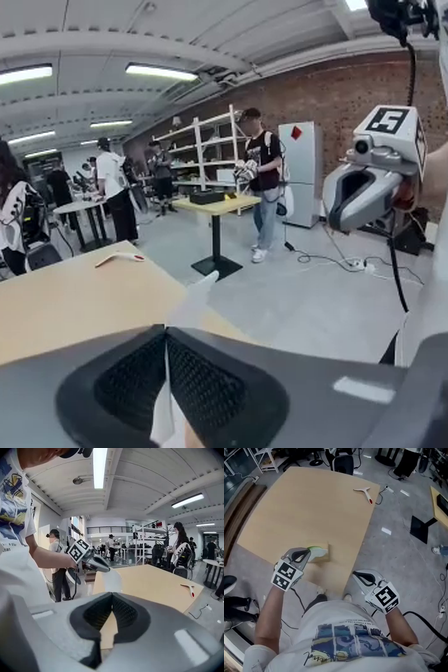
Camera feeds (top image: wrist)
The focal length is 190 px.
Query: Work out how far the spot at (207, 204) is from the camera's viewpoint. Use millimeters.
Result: Approx. 1629 mm
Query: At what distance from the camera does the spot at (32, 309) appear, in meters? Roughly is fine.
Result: Approx. 0.36 m
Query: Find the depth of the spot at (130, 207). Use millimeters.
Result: Approx. 2353 mm
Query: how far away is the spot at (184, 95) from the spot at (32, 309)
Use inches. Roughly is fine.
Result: Approx. 181 in
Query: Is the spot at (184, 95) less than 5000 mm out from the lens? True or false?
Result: True
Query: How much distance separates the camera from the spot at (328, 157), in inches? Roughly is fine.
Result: Approx. 117 in
